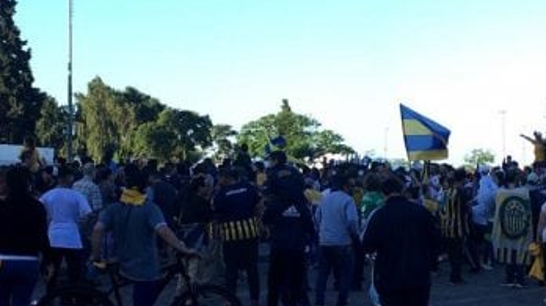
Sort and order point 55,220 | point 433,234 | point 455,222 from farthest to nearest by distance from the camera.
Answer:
point 455,222
point 55,220
point 433,234

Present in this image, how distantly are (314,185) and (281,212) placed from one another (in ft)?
31.8

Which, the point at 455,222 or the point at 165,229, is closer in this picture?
the point at 165,229

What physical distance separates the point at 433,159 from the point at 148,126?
184 feet

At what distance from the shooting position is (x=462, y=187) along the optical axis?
18.2 m

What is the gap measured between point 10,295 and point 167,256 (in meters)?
6.80

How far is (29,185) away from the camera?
8798mm

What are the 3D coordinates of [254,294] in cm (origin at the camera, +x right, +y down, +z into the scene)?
(-25, 198, 1357)

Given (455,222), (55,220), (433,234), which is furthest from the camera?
(455,222)

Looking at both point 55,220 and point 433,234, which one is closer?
point 433,234

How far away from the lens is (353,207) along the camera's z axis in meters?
13.2

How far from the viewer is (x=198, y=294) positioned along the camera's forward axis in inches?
367

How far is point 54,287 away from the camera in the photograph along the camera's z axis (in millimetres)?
9292

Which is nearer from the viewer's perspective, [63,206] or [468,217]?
[63,206]

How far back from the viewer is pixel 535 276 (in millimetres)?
15203

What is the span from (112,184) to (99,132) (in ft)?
211

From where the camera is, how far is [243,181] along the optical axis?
13.5 meters

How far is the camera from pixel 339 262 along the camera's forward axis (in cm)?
1315

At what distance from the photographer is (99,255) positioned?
9.03 metres

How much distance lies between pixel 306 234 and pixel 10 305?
4.31m

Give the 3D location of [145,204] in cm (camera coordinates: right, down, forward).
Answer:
(-120, 49, 918)

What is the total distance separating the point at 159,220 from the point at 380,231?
6.93 feet

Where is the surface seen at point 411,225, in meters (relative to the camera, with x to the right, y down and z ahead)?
(1.22, 0.63, 8.49)
